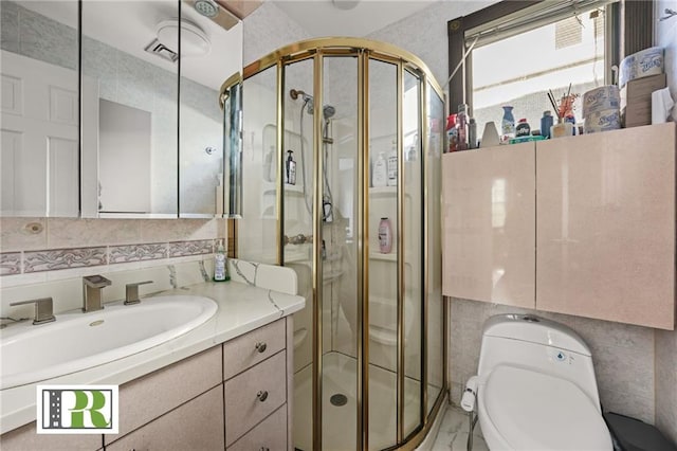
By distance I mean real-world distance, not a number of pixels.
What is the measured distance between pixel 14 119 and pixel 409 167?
1427 millimetres

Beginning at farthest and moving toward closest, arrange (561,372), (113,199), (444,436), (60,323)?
(444,436) > (561,372) > (113,199) > (60,323)

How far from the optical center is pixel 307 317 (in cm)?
128

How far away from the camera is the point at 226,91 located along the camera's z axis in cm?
140

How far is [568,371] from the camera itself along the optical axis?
1223 mm

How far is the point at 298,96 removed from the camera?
1290 millimetres

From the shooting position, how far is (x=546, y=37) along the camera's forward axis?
1.55 m

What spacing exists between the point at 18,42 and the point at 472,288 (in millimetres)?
1949

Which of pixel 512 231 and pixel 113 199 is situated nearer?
pixel 113 199

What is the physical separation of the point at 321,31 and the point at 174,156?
4.99 ft

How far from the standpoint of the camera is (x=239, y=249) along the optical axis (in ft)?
4.97

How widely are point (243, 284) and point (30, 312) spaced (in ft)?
2.33

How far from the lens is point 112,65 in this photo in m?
1.01

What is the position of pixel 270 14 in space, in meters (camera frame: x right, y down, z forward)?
(-0.43, -1.33, 1.76)

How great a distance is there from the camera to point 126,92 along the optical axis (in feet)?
3.42

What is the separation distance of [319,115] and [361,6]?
1.08 metres

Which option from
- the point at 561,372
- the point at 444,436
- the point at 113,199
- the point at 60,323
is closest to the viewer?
the point at 60,323

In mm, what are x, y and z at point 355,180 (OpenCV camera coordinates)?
(81, -208, 1289)

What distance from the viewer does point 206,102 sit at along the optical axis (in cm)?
130

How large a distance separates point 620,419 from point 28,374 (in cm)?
201

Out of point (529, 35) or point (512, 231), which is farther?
point (529, 35)

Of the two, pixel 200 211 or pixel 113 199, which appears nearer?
pixel 113 199

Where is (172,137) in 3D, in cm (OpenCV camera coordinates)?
(-70, -37, 118)
